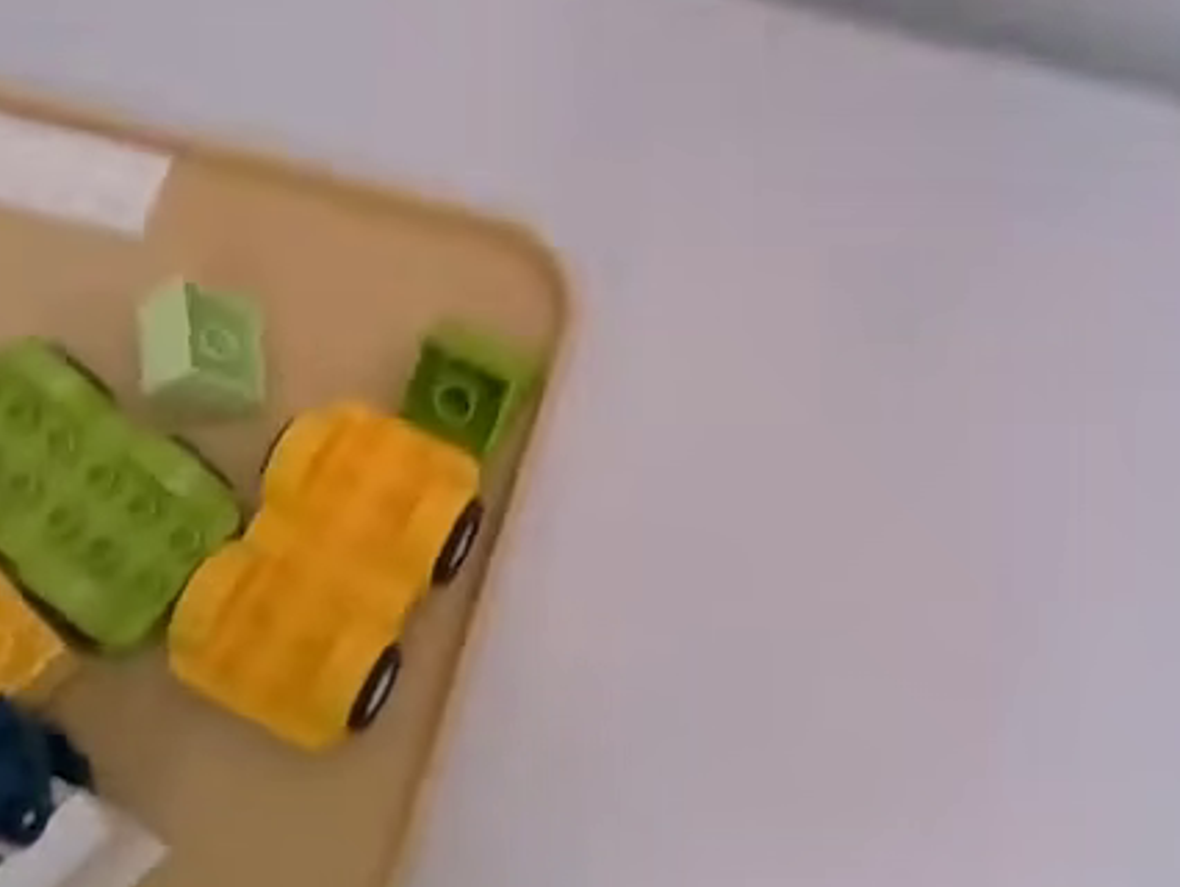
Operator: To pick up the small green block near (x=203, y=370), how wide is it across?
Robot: 3.8cm
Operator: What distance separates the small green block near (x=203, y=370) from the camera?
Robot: 32.1cm
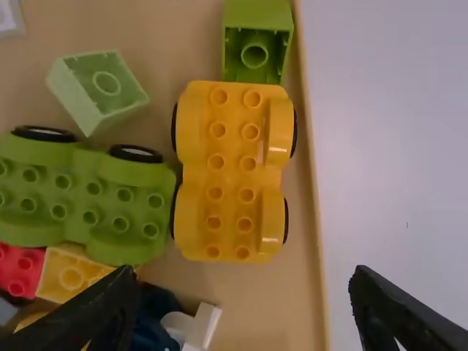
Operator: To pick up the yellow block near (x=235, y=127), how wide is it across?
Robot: 5.0cm
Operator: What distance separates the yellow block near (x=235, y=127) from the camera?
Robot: 14.3cm
